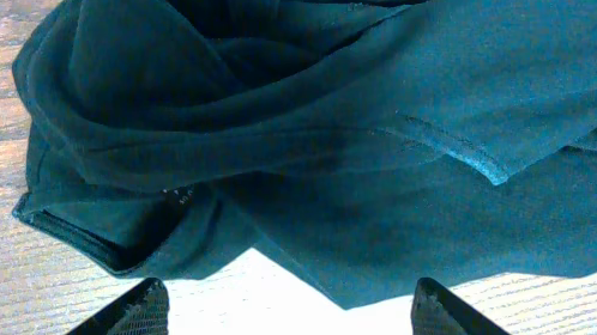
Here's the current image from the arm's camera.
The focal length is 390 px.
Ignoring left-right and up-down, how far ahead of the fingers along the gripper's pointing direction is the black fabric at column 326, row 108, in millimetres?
84 mm.
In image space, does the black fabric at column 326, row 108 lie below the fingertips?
No.
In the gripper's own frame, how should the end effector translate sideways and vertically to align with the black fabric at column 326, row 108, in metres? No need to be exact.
Right 0.02 m and up 0.02 m.
